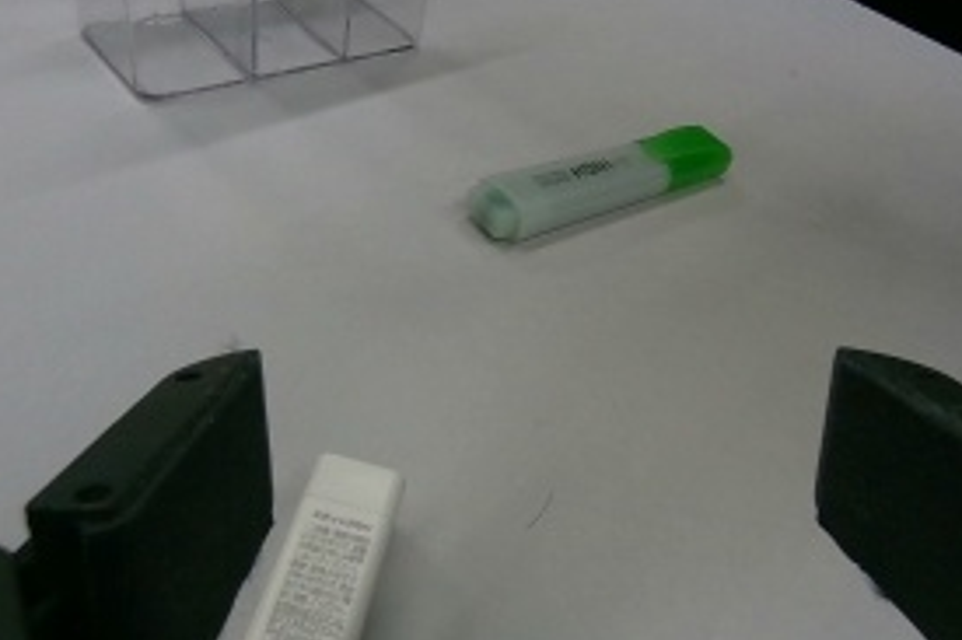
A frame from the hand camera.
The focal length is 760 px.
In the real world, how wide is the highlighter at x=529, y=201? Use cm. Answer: 2.3 cm
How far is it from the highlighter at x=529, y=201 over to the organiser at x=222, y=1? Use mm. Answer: 127 mm
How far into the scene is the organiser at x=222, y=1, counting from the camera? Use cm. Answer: 26.0 cm
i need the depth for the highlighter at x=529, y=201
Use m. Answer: 0.251 m
